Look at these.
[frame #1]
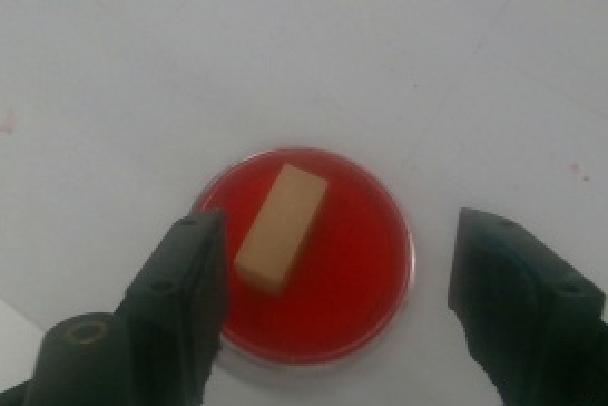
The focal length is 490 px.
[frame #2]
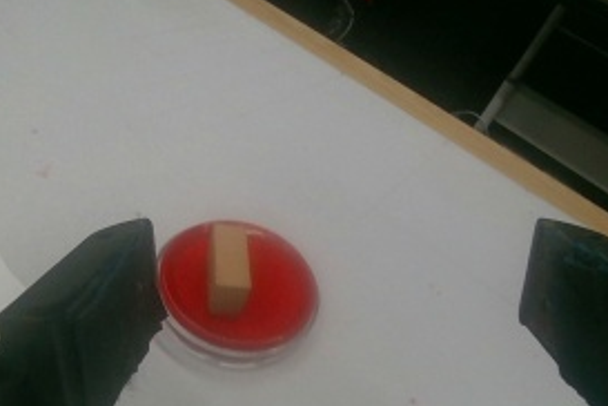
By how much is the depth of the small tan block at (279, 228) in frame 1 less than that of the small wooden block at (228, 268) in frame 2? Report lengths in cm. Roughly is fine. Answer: 6 centimeters.
